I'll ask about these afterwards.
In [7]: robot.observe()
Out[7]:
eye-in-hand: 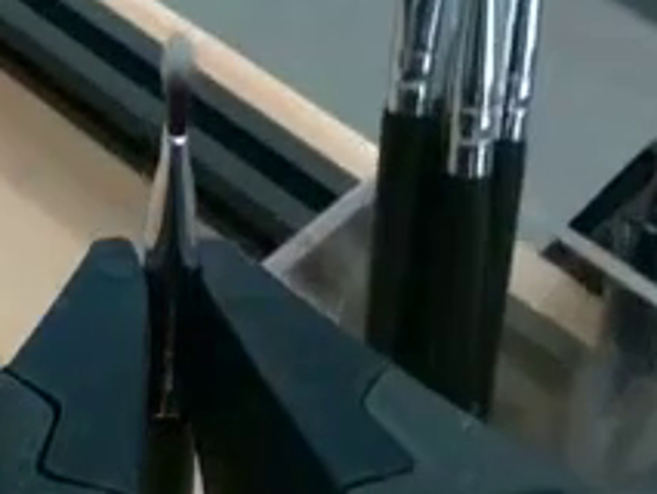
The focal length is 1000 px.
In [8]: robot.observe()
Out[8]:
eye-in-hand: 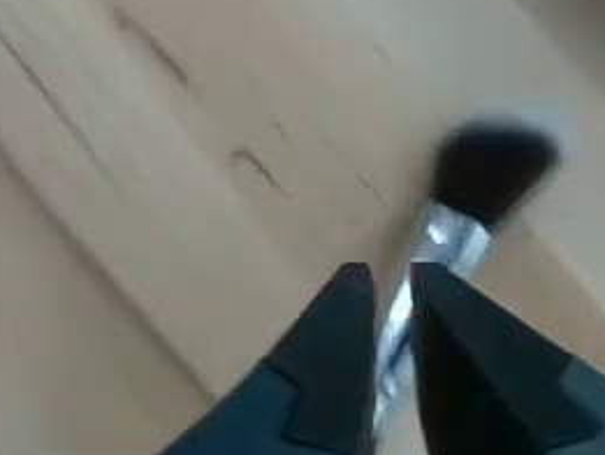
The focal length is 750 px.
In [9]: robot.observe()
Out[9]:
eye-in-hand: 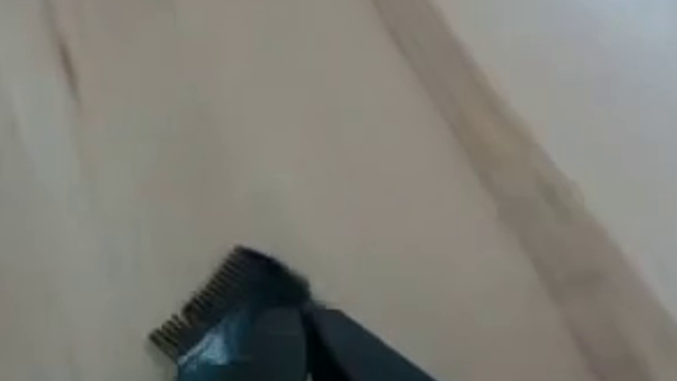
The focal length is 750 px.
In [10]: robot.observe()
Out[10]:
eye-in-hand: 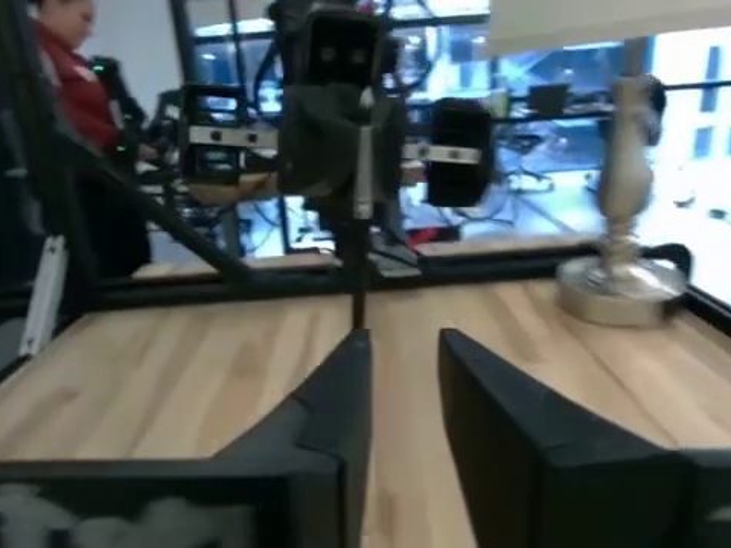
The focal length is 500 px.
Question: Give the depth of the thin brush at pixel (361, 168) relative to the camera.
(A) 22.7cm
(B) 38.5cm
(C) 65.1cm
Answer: A

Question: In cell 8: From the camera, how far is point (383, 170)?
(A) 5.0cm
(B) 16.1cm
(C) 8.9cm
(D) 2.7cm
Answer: B

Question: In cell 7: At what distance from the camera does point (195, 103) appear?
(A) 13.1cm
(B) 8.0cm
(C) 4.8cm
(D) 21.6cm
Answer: D

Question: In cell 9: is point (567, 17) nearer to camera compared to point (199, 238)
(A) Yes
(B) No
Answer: B

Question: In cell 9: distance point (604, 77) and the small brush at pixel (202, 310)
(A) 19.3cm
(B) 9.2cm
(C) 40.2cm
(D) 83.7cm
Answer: B

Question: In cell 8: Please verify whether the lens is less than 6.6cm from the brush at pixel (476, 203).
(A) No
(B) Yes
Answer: A

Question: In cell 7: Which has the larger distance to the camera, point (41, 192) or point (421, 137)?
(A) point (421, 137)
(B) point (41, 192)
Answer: B

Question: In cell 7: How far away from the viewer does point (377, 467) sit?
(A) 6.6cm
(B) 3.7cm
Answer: A

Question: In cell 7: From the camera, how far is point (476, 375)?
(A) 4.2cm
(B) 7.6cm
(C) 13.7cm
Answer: C

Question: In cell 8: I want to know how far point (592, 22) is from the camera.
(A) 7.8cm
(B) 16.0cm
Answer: B

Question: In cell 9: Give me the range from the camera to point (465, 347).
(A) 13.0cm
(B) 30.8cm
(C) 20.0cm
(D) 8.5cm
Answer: A

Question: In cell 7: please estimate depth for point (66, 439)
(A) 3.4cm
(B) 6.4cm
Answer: B

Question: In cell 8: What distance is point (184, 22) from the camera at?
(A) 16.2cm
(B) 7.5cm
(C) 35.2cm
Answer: A

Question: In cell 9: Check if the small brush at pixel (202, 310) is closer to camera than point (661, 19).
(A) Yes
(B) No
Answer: A

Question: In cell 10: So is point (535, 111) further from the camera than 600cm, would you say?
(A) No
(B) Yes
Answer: A

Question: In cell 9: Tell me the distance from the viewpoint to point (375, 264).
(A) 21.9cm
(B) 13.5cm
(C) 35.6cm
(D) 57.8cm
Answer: B

